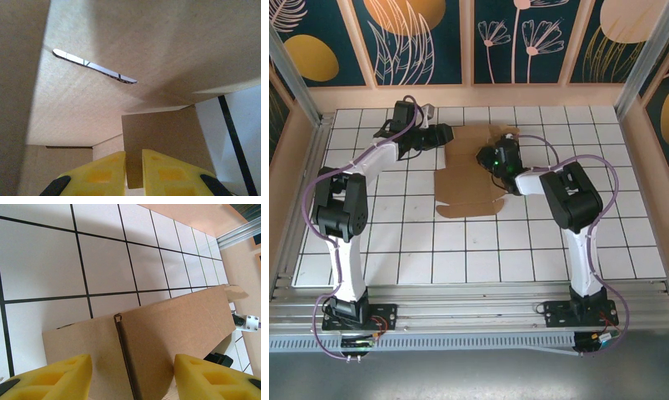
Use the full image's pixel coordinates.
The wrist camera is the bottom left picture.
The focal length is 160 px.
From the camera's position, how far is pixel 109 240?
284mm

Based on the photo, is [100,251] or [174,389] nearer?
[174,389]

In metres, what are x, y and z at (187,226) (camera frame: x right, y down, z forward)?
(0.178, -0.235, 0.495)

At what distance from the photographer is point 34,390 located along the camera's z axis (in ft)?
0.190

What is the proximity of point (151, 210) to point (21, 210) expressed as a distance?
0.283 m

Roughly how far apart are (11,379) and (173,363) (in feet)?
0.260

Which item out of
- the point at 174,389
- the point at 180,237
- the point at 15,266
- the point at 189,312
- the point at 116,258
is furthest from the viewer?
the point at 180,237

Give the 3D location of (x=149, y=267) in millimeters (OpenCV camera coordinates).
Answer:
(42, -75, 339)

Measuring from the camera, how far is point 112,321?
0.080 m

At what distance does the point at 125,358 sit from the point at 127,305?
0.668ft

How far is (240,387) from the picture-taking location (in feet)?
0.190

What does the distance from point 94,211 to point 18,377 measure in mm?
280

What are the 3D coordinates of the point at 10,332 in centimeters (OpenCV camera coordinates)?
(-12.6, 3.1, 17.0)

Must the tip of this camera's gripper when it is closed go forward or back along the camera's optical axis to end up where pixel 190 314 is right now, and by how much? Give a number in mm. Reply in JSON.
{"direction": "forward", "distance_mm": 26}

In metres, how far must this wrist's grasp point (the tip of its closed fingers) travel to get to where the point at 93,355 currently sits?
0.024

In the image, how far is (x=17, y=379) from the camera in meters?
0.064

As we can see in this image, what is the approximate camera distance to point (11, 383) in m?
0.061

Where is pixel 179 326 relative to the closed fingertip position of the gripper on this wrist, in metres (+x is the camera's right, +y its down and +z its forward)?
(0.031, -0.019, 0.012)

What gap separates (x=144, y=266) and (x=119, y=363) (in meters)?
0.273

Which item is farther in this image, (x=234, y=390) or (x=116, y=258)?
(x=116, y=258)

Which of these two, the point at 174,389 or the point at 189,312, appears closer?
the point at 174,389

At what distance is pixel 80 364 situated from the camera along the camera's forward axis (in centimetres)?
7.7

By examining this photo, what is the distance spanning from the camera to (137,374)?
2.93 inches

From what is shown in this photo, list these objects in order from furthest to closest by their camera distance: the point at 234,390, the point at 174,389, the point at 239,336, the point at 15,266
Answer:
1. the point at 239,336
2. the point at 15,266
3. the point at 174,389
4. the point at 234,390

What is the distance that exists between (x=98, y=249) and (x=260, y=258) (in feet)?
2.015

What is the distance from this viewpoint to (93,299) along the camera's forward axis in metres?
0.240

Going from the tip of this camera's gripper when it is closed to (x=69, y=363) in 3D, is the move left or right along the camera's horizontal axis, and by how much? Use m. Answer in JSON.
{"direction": "left", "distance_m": 0.031}
